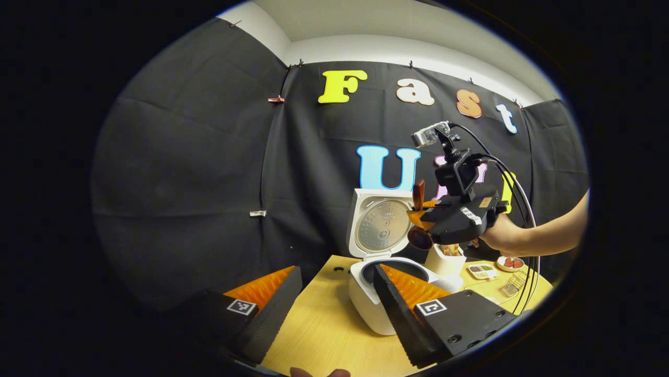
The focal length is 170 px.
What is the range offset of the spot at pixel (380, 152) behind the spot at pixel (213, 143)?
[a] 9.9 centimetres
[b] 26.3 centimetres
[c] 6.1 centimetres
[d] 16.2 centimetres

b

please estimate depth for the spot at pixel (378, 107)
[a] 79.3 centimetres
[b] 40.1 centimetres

a

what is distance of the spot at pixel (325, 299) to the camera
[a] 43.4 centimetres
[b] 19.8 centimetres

a

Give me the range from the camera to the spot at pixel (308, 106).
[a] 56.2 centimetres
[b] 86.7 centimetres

b

